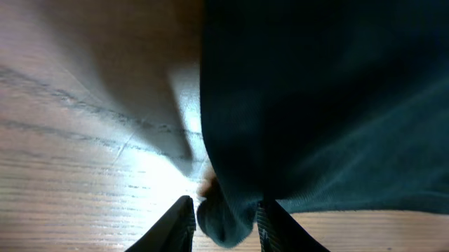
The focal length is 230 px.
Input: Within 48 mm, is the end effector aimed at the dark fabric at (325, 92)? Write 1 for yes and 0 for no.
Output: 0
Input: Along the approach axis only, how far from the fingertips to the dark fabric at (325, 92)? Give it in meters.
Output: 0.007
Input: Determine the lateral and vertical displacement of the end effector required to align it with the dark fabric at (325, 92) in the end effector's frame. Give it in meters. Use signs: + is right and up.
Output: [0.036, 0.048]
